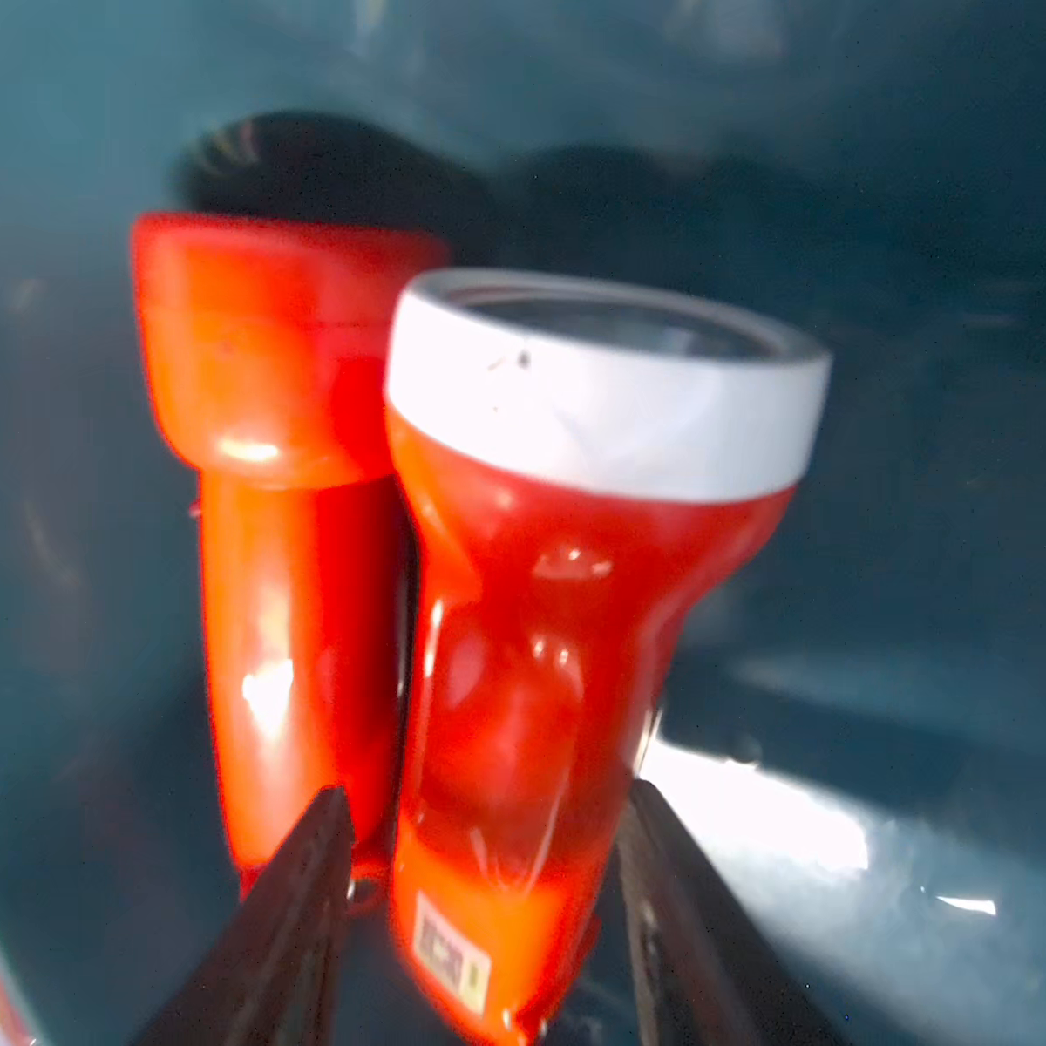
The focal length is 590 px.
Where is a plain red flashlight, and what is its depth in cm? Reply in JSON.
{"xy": [284, 453], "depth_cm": 7.3}
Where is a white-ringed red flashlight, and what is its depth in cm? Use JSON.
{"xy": [535, 635], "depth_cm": 6.7}
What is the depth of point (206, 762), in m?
0.132
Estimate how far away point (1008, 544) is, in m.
0.075
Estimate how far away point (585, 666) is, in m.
0.067
